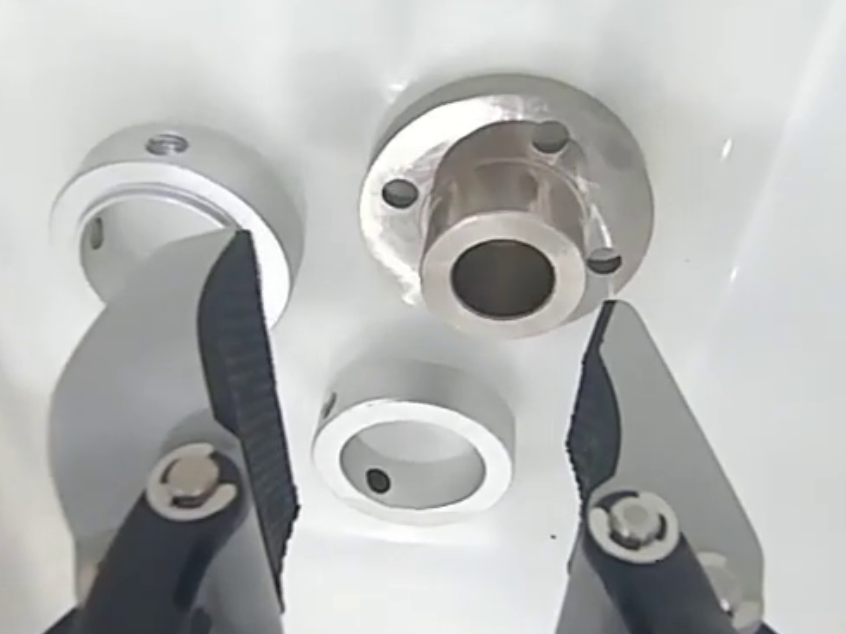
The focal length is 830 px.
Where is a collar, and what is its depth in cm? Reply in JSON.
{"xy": [173, 214], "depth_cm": 17.0}
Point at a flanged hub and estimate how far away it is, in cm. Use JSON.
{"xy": [505, 214], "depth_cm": 13.8}
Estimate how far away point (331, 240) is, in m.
0.175
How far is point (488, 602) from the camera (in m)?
0.269
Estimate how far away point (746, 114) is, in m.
0.148
